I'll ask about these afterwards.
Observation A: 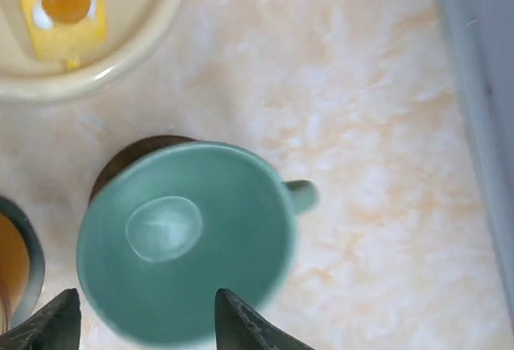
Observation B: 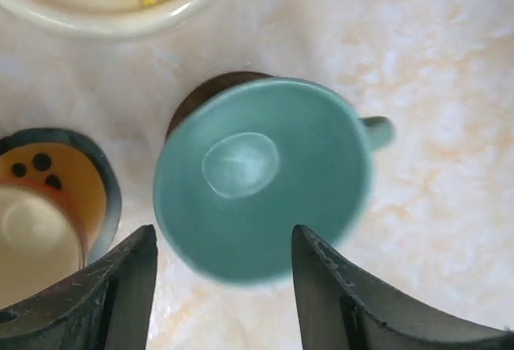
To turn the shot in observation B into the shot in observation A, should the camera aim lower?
no

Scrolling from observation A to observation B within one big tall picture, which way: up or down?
down

